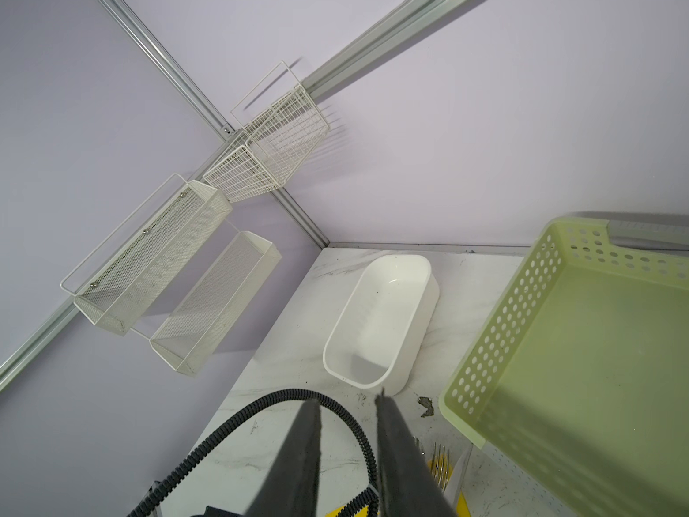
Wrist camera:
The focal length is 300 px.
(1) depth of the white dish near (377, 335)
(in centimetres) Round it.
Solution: 58
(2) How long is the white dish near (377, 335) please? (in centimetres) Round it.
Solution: 25
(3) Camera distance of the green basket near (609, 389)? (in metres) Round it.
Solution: 0.33
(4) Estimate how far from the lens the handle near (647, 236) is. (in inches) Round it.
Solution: 13
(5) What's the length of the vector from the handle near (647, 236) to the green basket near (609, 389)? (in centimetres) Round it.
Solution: 16
